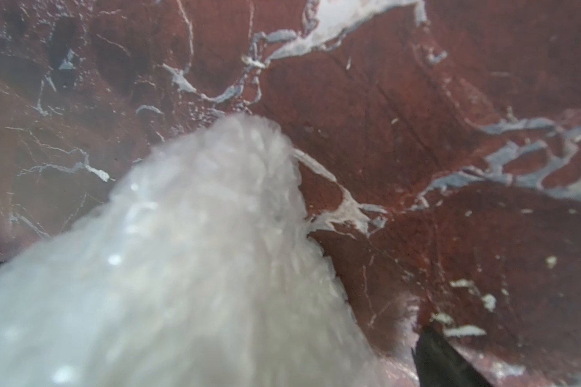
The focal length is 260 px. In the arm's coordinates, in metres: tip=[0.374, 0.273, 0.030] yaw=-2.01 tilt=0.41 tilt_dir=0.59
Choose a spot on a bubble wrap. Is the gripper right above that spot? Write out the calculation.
Bubble wrap: at (188, 350)
Going straight down, the gripper lands at: (323, 301)
Error right in the picture: about -0.018 m
Error up in the picture: about 0.020 m, after correcting for the viewing angle (in raw pixels, the point is below the landing spot)
Picture right, in the arm's axes = (cos(yaw), sin(yaw)) = (cos(-2.01), sin(-2.01)) = (-0.425, -0.905)
Picture up, in the arm's axes = (-sin(yaw), cos(yaw)) = (0.905, -0.425)
Move = error right * picture right + error up * picture up = -0.018 * (-0.425, -0.905) + 0.020 * (0.905, -0.425) = (0.026, 0.008) m
Goal = tip + move = (0.374, 0.273) + (0.026, 0.008) = (0.400, 0.281) m
Distance to move = sqrt(0.026^2 + 0.008^2) = 0.027 m
Lined up (within 0.02 m)? 0.027 >= 0.02, so no
